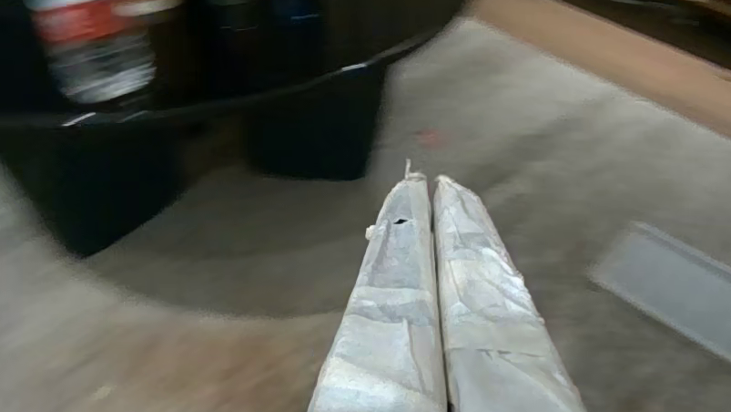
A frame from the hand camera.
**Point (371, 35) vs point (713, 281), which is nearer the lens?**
point (371, 35)

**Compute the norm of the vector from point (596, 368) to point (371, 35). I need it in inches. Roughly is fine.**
22

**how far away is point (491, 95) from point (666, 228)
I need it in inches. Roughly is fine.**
20

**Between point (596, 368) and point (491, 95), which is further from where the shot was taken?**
point (491, 95)

